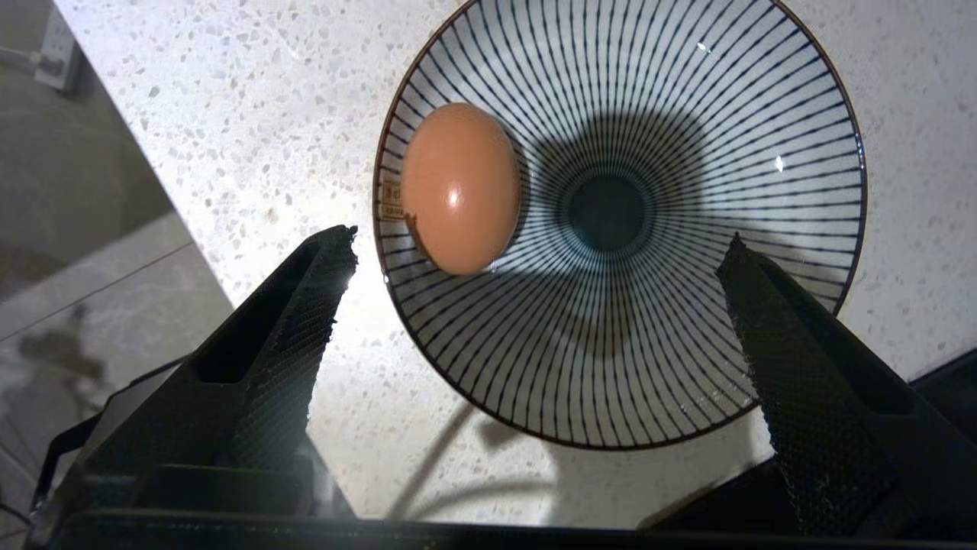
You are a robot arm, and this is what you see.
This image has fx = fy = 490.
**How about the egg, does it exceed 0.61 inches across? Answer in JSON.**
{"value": true}

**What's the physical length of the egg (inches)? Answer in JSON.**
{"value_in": 2.1}

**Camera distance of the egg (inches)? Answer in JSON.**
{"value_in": 5.7}

